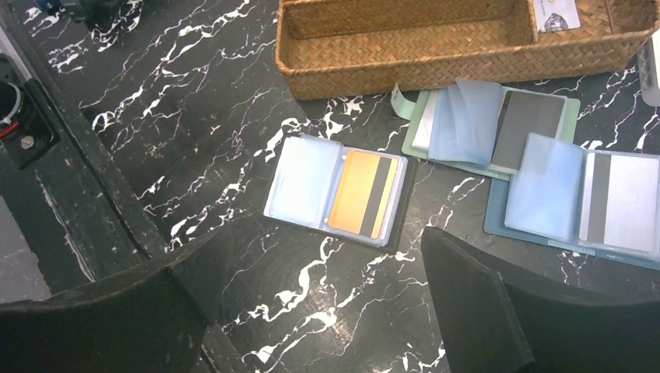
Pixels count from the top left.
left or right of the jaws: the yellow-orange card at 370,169 Confirmed: right.
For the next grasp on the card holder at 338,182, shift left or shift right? Right!
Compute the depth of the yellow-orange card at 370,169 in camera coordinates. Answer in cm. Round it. Its depth is about 36 cm.
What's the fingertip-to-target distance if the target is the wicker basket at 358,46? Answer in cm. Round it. Estimated at 32 cm.
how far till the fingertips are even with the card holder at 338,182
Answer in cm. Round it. Approximately 16 cm.
